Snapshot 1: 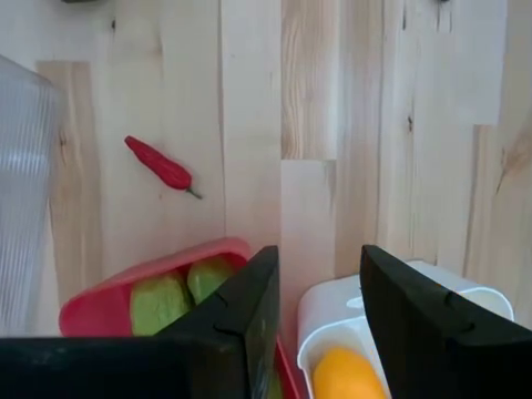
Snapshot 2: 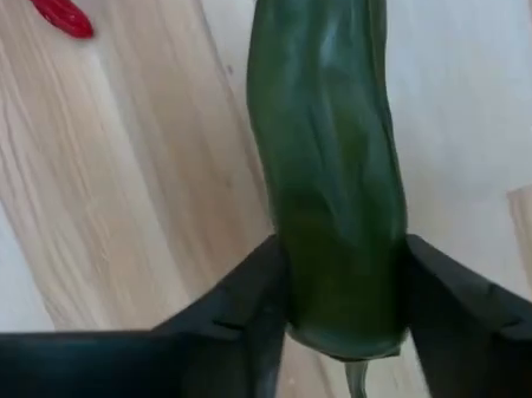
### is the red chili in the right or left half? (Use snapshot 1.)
left

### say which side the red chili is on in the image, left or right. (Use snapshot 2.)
left

